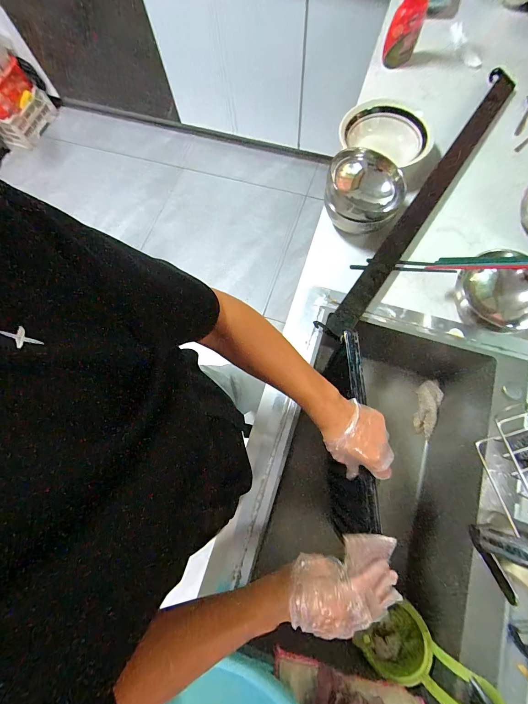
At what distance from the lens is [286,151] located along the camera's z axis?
1759 millimetres

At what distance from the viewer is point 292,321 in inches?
26.66

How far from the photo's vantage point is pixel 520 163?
0.780 meters

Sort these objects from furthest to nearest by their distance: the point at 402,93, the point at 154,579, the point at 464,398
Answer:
the point at 402,93 > the point at 464,398 > the point at 154,579

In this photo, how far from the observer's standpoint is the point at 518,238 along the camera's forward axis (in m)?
0.721

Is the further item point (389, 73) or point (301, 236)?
point (301, 236)

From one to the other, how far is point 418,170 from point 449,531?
83.1 cm

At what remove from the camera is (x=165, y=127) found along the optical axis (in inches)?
75.92

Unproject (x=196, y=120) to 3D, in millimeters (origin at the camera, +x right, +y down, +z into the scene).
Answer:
(-491, -1684, 2146)

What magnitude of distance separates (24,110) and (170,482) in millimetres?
2682

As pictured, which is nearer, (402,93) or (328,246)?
(328,246)

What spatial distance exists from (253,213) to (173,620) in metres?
1.813

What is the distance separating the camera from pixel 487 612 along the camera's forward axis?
1.666 feet

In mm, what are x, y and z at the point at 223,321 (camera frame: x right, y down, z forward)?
(-48, -35, 343)

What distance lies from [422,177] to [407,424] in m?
0.630

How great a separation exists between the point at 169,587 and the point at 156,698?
8.8cm

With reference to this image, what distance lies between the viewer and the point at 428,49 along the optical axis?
2.870 feet

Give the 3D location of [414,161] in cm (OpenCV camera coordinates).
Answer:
(37.1, -46.8, 72.6)

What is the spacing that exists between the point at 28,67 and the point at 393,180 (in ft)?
8.241

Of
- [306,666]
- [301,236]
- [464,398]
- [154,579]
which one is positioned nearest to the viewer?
[154,579]

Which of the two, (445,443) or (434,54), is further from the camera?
(434,54)

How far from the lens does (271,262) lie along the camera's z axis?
1.772 metres

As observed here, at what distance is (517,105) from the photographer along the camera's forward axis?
81.3cm
